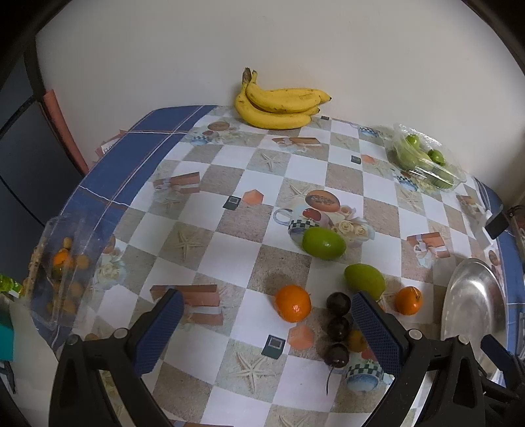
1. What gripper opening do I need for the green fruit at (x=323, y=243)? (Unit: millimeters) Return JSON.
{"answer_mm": 35}
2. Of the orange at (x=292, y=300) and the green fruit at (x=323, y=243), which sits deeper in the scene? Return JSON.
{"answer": "green fruit"}
